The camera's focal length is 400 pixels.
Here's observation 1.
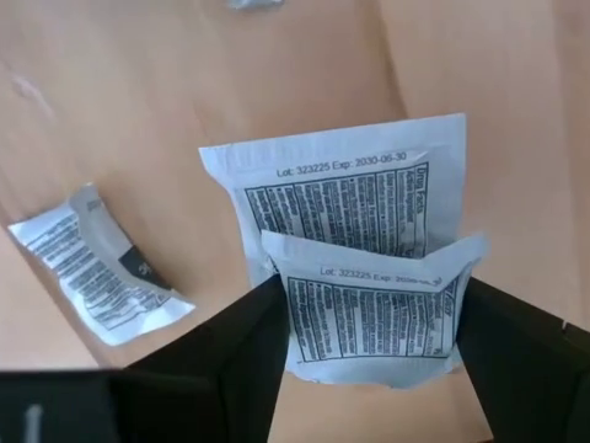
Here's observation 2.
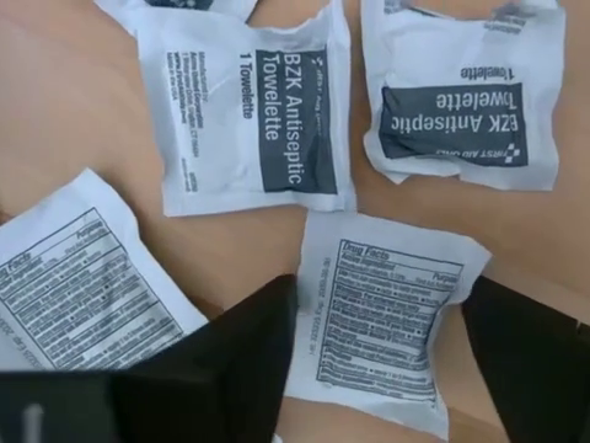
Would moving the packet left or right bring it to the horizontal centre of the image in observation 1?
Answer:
Right
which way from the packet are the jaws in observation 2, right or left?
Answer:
Left
